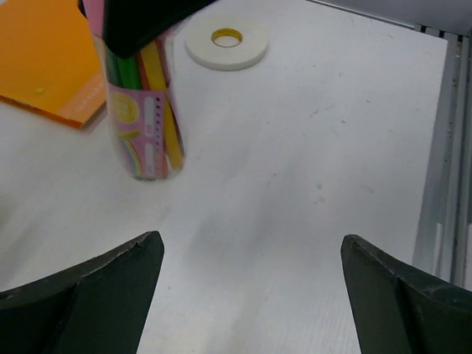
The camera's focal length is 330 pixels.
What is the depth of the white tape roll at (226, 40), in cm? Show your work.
Actual size ≈ 11.0 cm
Opposite edges: (185, 42), (267, 42)
Size in the image = 267 - 185 = 82 px
Depth = focal length × actual size / size in the image = 330 × 11.0 / 82 = 44.3 cm
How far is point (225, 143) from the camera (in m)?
0.364
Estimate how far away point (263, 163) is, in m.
0.354
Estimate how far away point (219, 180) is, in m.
0.340
